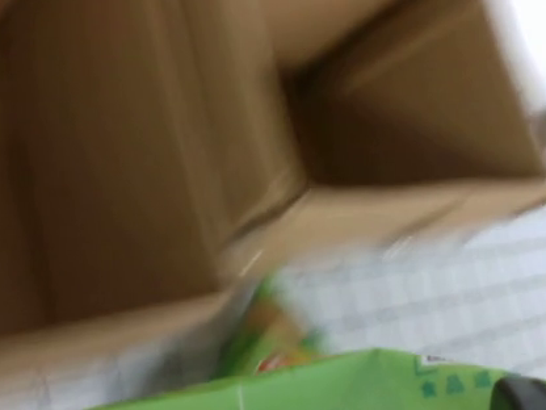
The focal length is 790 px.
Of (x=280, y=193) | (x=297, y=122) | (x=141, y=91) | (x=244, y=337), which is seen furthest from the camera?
(x=297, y=122)

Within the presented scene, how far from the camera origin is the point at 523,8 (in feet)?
2.363

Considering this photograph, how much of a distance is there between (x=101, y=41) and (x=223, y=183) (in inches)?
4.13

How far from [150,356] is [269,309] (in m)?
0.089

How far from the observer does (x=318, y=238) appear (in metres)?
0.439

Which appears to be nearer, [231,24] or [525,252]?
[231,24]

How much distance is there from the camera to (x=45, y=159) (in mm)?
463

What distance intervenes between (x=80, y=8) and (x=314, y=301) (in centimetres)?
31.2

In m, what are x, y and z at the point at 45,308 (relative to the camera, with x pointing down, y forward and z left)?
(0.061, 0.463, 0.135)

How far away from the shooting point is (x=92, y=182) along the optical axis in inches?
17.00

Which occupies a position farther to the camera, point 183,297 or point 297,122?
point 297,122

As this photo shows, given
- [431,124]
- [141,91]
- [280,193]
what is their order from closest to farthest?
[280,193]
[141,91]
[431,124]

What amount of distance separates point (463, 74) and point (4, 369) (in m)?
0.410

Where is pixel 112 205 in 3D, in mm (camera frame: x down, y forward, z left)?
(0, 422, 86)

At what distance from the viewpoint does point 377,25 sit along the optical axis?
2.046 feet

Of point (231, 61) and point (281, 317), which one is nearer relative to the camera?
point (231, 61)

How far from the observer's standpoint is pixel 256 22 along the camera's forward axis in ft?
1.827

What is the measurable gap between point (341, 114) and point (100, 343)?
38.3 cm

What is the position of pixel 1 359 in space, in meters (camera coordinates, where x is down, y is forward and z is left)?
(0.053, 0.268, 0.093)

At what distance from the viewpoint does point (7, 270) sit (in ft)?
1.493

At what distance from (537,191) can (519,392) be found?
45.5 cm

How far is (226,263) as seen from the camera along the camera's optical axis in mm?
367

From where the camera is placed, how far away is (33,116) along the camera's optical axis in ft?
1.531
